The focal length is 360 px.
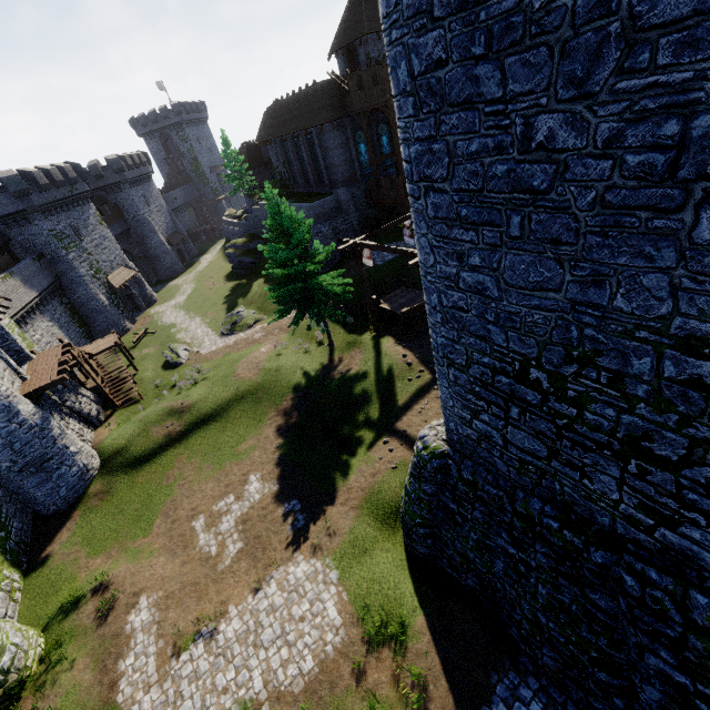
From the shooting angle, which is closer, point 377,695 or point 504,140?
point 504,140

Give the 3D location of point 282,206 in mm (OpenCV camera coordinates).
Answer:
(-4142, -8442, 20234)

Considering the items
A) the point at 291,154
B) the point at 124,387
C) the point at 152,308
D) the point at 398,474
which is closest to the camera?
the point at 398,474

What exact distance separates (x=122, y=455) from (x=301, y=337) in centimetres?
1406

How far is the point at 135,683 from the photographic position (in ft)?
37.5

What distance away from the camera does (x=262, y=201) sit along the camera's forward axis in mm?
47094

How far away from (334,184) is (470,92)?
36073mm

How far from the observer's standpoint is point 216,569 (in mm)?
14453

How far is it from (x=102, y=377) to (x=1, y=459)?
11.3m

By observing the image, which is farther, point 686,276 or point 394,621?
point 394,621

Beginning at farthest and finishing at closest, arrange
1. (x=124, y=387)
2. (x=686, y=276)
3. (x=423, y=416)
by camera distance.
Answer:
(x=124, y=387)
(x=423, y=416)
(x=686, y=276)

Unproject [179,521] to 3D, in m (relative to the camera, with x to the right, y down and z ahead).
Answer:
(-8.41, 7.99, 16.98)

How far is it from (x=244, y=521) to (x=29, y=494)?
12.4 m

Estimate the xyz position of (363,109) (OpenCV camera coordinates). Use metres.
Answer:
(0.73, -21.60, 31.20)

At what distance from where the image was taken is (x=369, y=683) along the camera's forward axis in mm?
9984

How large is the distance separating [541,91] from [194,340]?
35597 mm

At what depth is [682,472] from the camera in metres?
4.73

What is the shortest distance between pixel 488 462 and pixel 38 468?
22334mm

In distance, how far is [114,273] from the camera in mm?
42312

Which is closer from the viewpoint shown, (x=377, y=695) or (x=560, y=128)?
(x=560, y=128)

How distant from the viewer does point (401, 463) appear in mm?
15914

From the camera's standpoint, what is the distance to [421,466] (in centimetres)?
1016

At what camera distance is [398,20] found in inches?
185
